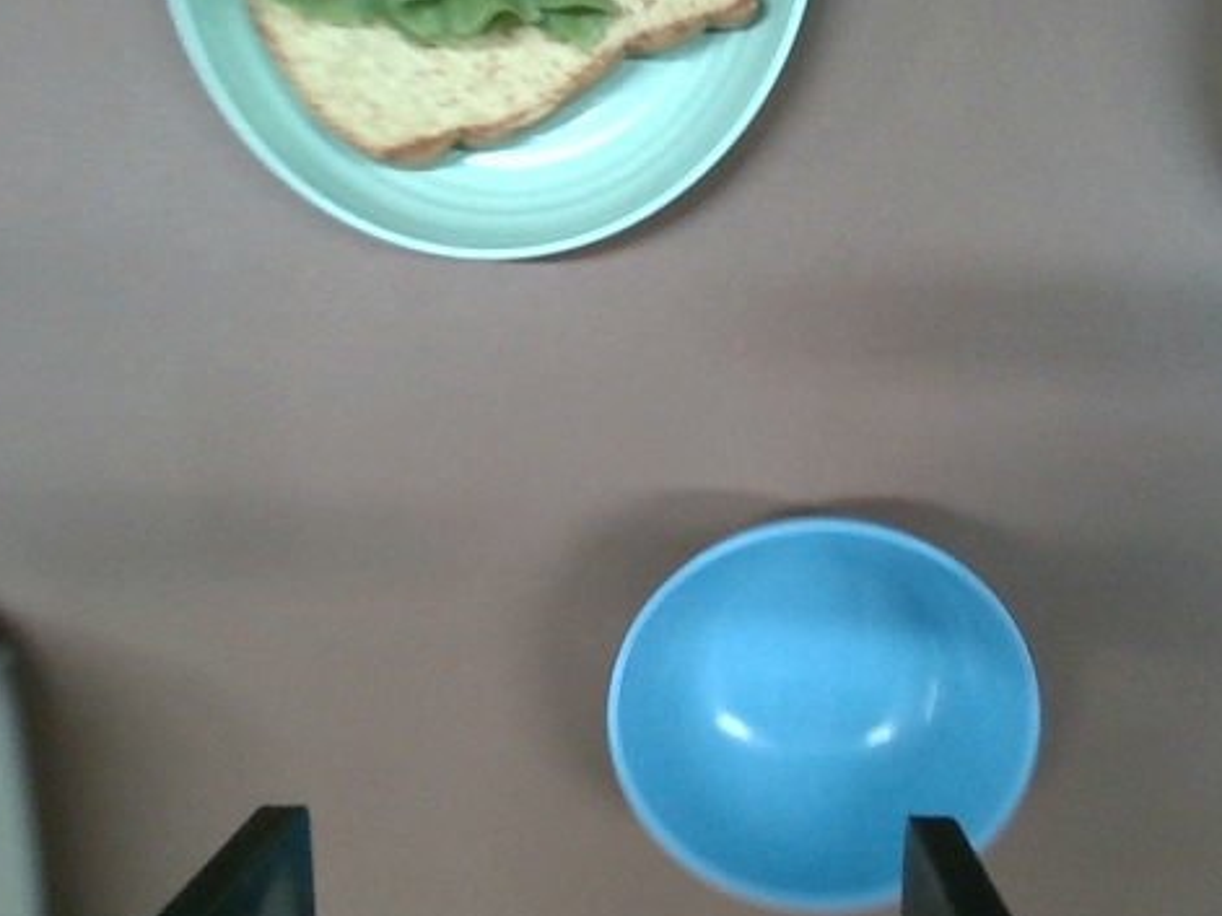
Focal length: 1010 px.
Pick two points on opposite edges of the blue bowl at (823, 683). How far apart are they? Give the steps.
Actual size ≈ 13.6 cm
Edges: (645, 823), (1000, 602)
Apparent size = sqrt((1000 - 645)^2 + (823 - 602)^2) = 418 px
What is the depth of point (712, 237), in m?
0.34
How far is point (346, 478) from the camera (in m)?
0.37
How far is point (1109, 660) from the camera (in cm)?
36.3
